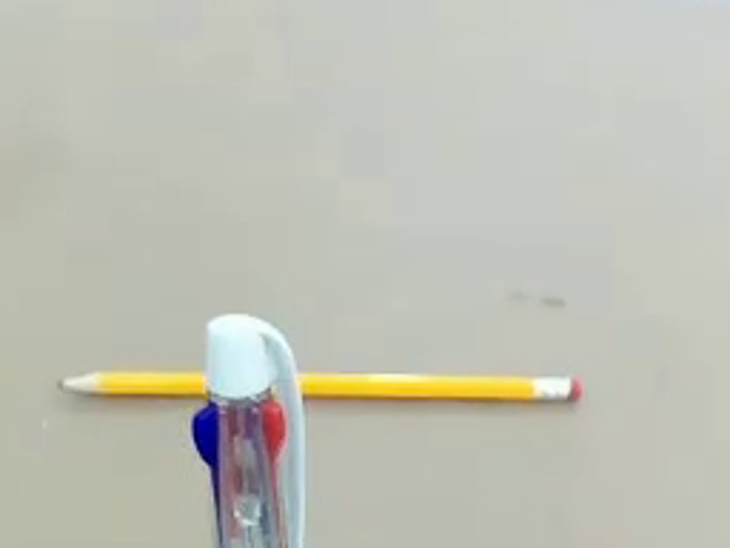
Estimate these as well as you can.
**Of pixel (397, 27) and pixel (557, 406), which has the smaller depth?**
pixel (557, 406)

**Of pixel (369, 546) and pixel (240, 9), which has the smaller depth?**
pixel (369, 546)

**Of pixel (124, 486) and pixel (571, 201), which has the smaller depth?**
pixel (124, 486)

